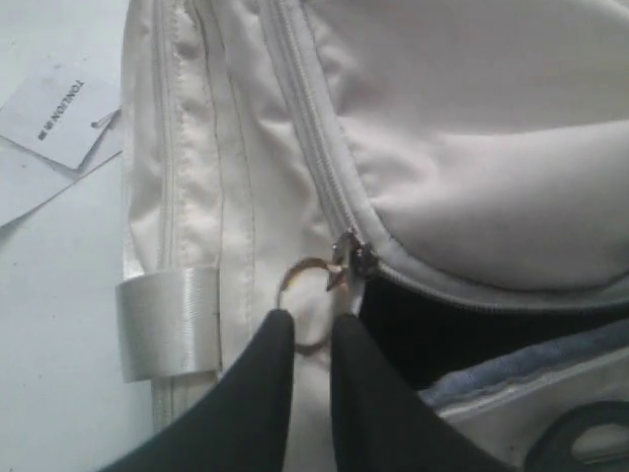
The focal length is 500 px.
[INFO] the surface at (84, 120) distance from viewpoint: 36.1 cm
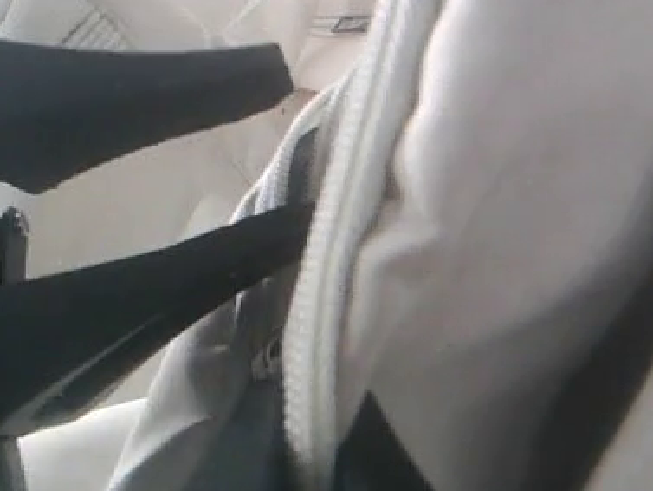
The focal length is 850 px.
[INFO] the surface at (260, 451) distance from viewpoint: 9.5 cm
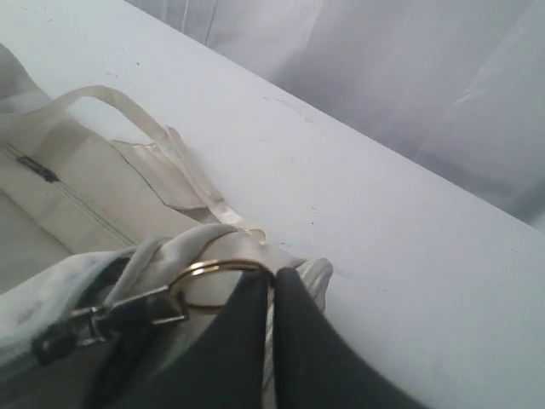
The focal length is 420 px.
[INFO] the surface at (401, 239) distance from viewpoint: 53.7 cm
